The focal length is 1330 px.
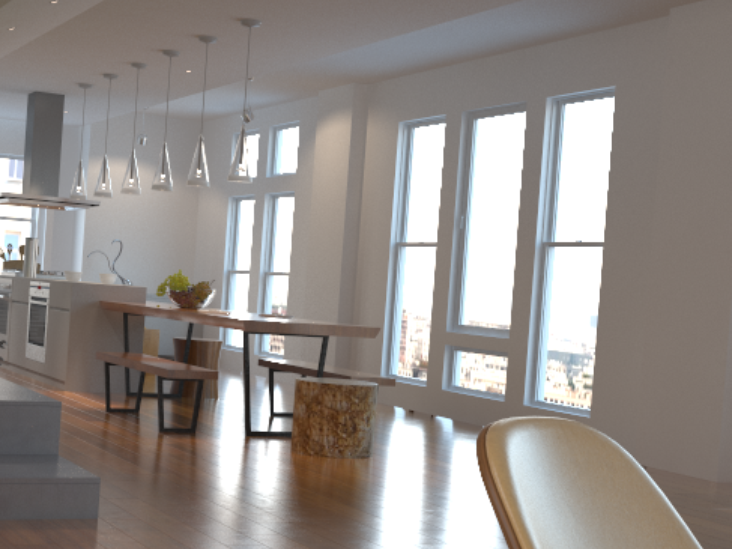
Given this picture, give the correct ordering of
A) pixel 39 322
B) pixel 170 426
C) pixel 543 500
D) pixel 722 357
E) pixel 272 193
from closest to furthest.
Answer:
pixel 543 500 → pixel 722 357 → pixel 170 426 → pixel 39 322 → pixel 272 193

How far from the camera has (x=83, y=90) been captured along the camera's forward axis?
1188 centimetres

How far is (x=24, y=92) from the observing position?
12.2 meters

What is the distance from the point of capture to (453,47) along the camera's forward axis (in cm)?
969

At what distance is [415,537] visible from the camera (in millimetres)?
4985

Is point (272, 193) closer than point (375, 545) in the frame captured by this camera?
No

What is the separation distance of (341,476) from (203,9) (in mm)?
3098

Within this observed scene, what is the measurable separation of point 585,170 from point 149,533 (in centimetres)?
517

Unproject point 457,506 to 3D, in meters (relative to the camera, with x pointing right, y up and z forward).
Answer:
(0.40, -1.02, 5.83)

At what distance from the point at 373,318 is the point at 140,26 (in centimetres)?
360

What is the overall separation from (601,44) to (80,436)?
4.20 m

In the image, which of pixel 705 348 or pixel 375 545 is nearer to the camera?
pixel 375 545

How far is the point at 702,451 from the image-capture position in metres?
7.51

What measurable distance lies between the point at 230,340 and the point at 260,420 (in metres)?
5.34

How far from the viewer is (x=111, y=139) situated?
14607 millimetres

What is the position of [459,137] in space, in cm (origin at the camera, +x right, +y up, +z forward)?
(71, 104, 1026)

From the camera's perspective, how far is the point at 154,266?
14858 mm

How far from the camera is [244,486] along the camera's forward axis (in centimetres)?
593

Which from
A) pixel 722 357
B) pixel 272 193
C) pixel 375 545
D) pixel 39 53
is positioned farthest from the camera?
pixel 272 193

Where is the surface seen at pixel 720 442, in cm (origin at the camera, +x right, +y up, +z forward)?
(195, -93, 740)

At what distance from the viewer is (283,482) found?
6155mm

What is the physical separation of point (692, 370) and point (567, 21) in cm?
242

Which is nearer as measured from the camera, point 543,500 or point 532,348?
point 543,500
